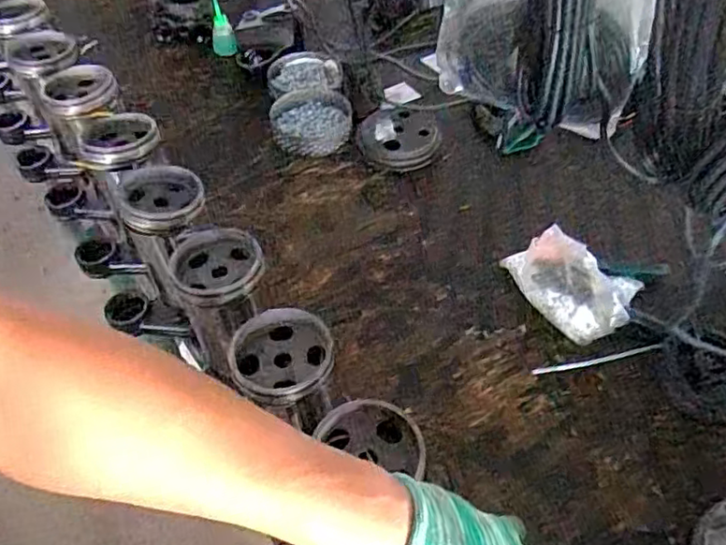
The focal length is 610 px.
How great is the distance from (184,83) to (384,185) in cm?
46.6

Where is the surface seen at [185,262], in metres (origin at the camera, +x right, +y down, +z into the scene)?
(-0.179, -0.010, 0.627)

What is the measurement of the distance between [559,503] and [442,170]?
538mm

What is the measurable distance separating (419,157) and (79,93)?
1.623 feet

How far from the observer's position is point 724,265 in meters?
0.774

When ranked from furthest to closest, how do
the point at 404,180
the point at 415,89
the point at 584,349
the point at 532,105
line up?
the point at 415,89
the point at 404,180
the point at 584,349
the point at 532,105

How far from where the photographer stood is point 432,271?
841 millimetres

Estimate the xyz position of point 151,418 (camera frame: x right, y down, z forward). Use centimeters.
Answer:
(-11.4, 7.9, 33.4)

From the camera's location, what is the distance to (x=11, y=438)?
0.317 m

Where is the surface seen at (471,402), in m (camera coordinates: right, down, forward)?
(0.128, 0.151, 0.707)

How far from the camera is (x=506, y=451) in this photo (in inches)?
26.34

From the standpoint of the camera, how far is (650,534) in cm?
60.2

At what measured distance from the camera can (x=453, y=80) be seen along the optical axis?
611 mm

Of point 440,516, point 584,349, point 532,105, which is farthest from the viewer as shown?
point 584,349

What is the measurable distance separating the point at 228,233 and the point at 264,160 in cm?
40.0

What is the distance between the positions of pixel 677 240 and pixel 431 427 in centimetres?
42.9

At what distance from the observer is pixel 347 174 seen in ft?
3.212

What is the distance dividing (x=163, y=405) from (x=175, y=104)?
2.974 ft

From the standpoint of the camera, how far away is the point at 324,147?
1012 millimetres

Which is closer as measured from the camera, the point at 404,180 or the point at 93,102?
the point at 93,102

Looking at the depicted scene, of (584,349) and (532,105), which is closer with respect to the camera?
(532,105)

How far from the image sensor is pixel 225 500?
1.150 ft

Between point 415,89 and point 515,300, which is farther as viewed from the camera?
point 415,89
